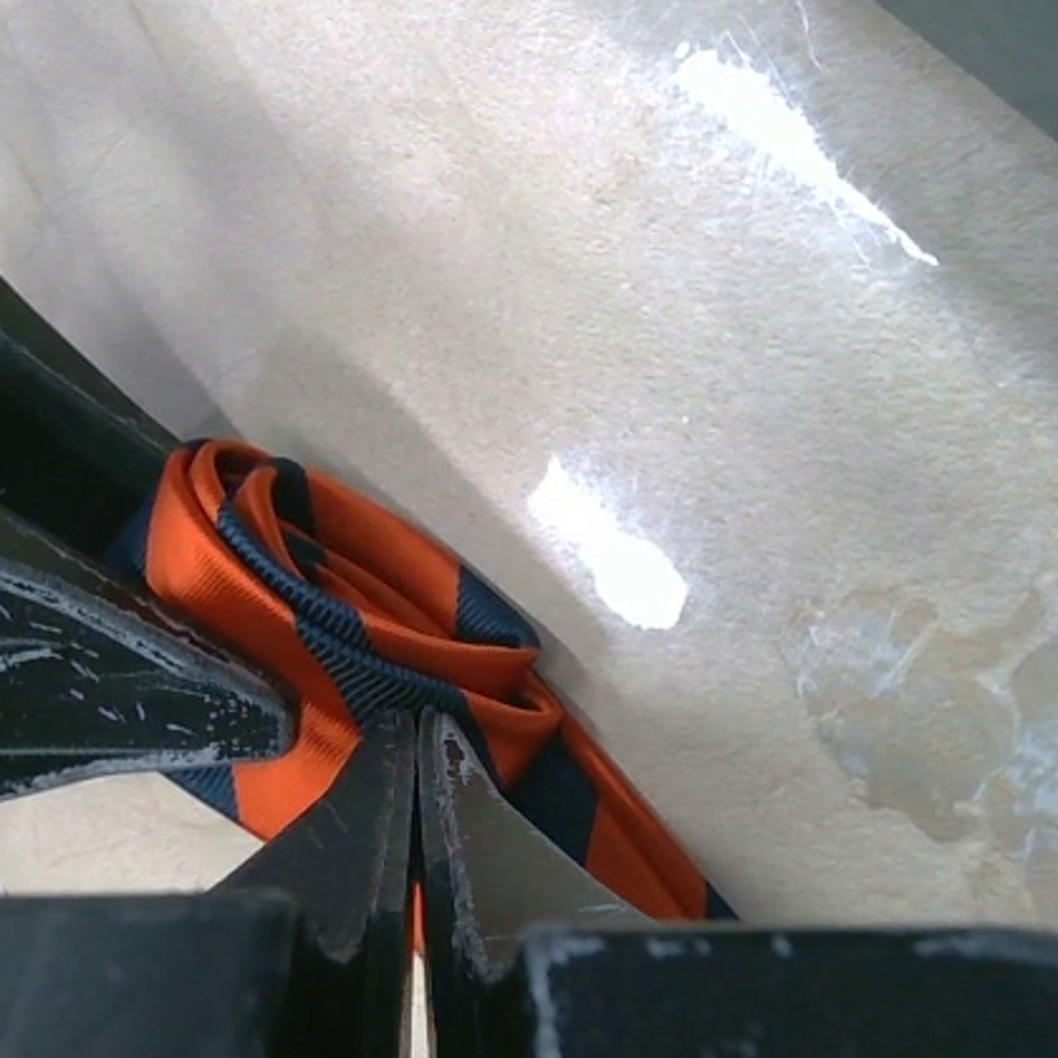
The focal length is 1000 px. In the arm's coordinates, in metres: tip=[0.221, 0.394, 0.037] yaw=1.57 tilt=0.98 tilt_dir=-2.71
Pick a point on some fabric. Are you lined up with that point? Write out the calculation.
Fabric: pixel (296, 571)
Going straight down, the gripper lands at: (494, 715)
Offset right in the image: about -0.011 m
Offset up in the image: about 0.025 m
Image right, in the arm's axes = (cos(yaw), sin(yaw)) = (cos(1.57), sin(1.57)) = (0.001, 1.000)
Image up, in the arm's axes = (-sin(yaw), cos(yaw)) = (-1.000, 0.001)
Move = offset right * image right + offset up * image up = -0.011 * (0.001, 1.000) + 0.025 * (-1.000, 0.001) = (-0.025, -0.011) m
Goal = tip + move = (0.221, 0.394) + (-0.025, -0.011) = (0.196, 0.383) m
Length of the move = sqrt((-0.025)^2 + (-0.011)^2) = 0.027 m
Lined up (within 0.02 m)? 0.027 >= 0.02, so no
